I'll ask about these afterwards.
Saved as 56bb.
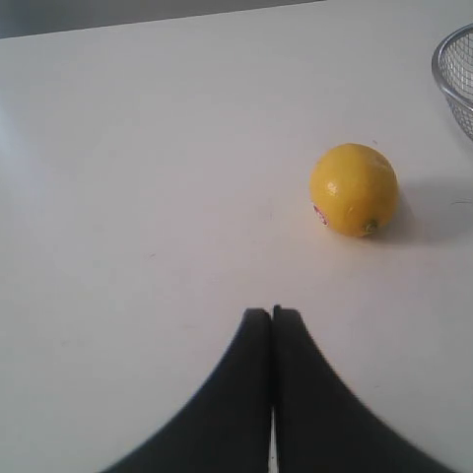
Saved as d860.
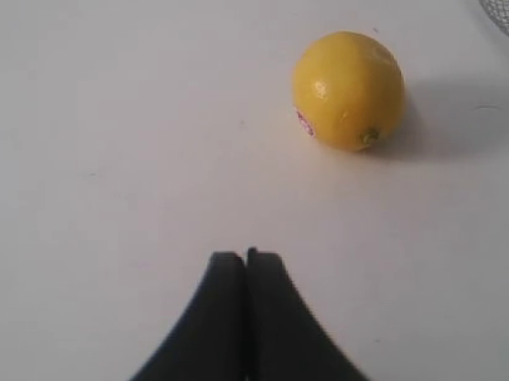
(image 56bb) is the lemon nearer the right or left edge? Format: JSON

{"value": "right"}

